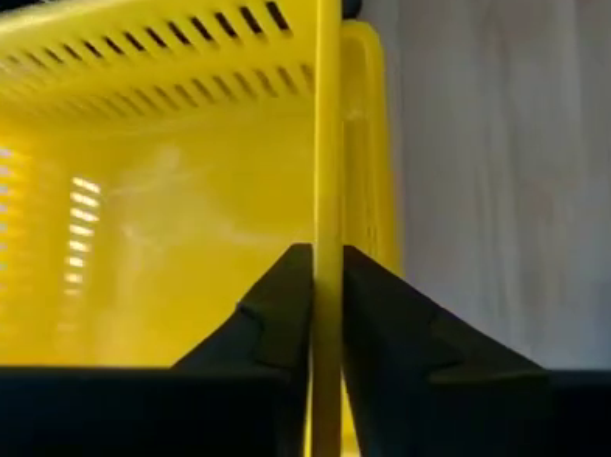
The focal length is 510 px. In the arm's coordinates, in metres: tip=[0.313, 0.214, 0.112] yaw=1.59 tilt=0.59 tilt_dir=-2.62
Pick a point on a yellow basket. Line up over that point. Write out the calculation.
Yellow basket: at (97, 160)
Going straight down, the gripper lands at: (394, 266)
Error right in the picture: about -0.106 m
Error up in the picture: about 0.041 m
Picture right, in the arm's axes = (cos(yaw), sin(yaw)) = (cos(1.59), sin(1.59)) = (-0.019, 1.000)
Picture up, in the arm's axes = (-sin(yaw), cos(yaw)) = (-1.000, -0.019)
Move = error right * picture right + error up * picture up = -0.106 * (-0.019, 1.000) + 0.041 * (-1.000, -0.019) = (-0.039, -0.107) m
Goal = tip + move = (0.313, 0.214) + (-0.039, -0.107) = (0.274, 0.107) m
Distance to move = sqrt((-0.039)^2 + (-0.107)^2) = 0.114 m
Lined up before moving (within 0.02 m)? 0.114 >= 0.02, so no
